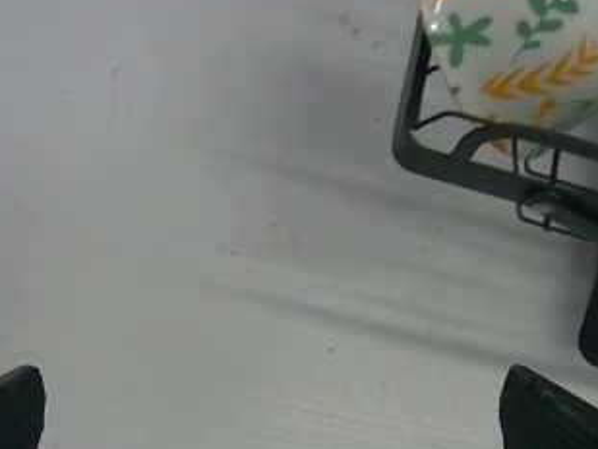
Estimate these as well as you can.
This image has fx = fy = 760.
- pixel (x=122, y=91) camera depth: 16.8in
- pixel (x=204, y=217) camera depth: 16.1in
- pixel (x=47, y=376) camera depth: 14.6in
- pixel (x=500, y=438) camera depth: 15.5in
- pixel (x=163, y=233) camera depth: 15.9in
- pixel (x=399, y=70) camera depth: 18.0in
